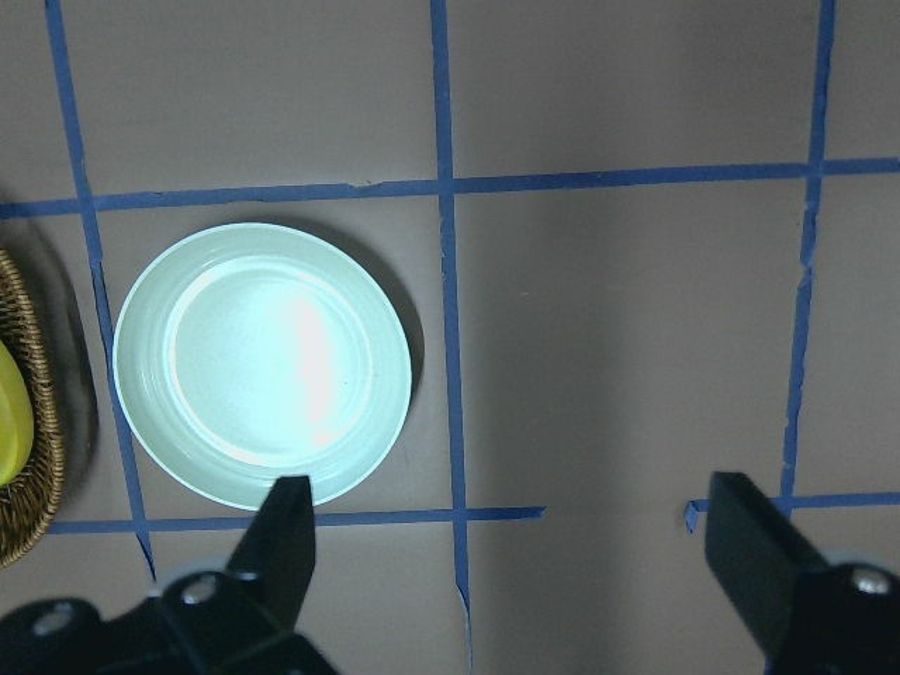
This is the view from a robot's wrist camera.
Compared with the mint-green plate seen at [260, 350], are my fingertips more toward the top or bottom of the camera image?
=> bottom
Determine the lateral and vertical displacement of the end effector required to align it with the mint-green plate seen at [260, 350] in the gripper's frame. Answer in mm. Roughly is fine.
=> 156 left, then 33 down
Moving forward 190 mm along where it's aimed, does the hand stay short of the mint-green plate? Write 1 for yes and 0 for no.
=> 1
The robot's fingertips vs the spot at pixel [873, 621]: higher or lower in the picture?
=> higher
